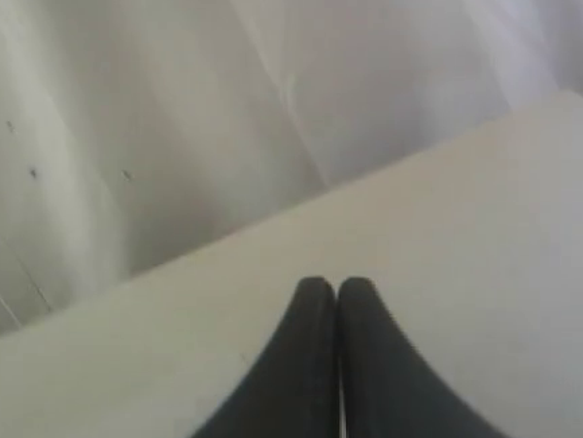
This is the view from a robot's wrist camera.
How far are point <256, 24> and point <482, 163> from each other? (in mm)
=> ~304 millimeters
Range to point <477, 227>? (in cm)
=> Point <477, 227> sits about 55.2 centimeters away.
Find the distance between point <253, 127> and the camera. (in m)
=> 0.802 meters, roughly.
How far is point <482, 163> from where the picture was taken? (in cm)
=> That's 65.1 centimeters.
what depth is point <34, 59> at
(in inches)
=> About 30.9 inches from the camera.
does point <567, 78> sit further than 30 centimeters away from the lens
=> yes
